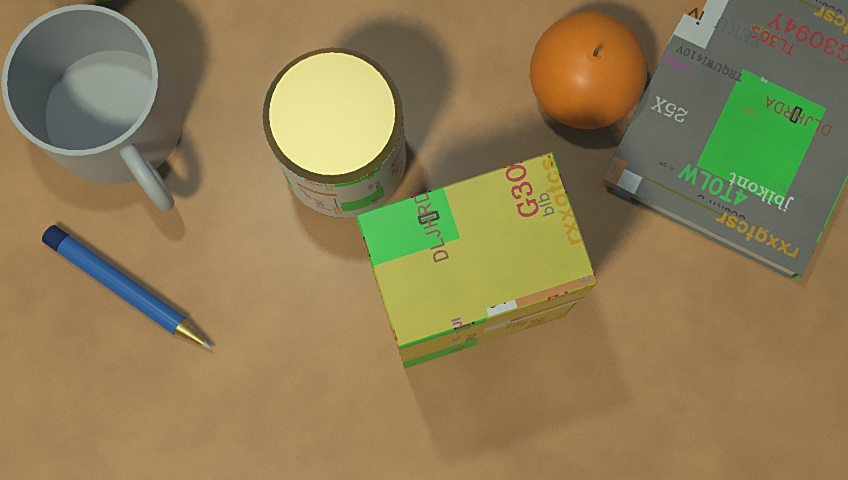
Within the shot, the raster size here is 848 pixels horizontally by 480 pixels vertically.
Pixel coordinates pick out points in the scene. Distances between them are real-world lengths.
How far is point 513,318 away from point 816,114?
246 mm

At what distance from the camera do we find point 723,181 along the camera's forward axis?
78.2cm

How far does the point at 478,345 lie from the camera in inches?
30.98

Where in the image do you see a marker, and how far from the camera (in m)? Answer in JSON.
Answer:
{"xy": [121, 284], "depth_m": 0.781}

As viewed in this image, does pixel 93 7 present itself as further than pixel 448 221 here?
Yes

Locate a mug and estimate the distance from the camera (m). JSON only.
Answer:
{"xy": [95, 97], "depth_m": 0.808}

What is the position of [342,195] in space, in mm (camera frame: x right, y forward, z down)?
(-45, 726, -24)

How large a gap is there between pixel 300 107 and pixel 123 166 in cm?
13.2

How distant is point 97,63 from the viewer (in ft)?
2.66

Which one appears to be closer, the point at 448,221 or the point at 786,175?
the point at 448,221

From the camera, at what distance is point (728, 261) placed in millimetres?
795

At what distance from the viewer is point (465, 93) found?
0.81 meters

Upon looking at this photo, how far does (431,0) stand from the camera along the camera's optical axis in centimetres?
82.1

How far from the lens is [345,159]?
27.27 inches

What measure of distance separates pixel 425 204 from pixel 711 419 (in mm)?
251

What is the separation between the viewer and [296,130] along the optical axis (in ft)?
2.28

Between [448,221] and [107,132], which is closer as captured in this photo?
[448,221]

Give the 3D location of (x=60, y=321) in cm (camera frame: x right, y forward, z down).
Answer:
(-21.6, 79.0, 4.8)

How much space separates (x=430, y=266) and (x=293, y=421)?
19.1 centimetres
